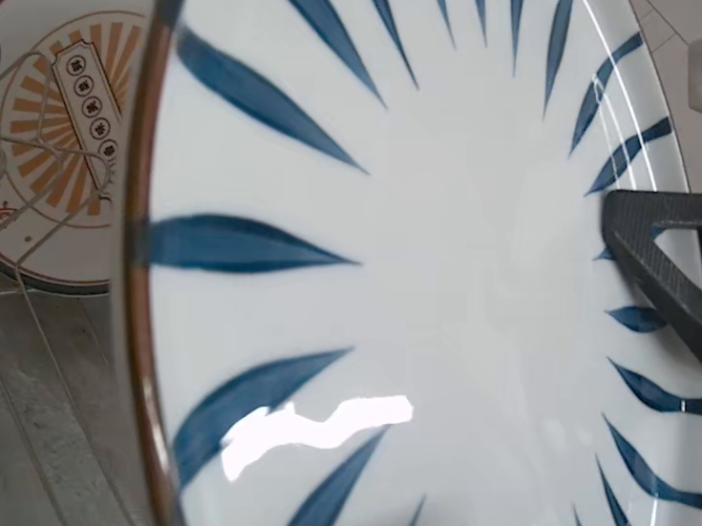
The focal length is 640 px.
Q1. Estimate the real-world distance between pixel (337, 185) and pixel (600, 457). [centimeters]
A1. 10.3 centimeters

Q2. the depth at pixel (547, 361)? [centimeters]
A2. 15.0 centimeters

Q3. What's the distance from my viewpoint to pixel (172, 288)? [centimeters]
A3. 7.5 centimeters

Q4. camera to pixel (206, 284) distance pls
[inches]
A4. 3.1 inches

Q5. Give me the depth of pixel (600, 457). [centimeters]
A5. 16.0 centimeters

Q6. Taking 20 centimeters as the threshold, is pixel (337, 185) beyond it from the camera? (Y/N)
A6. N

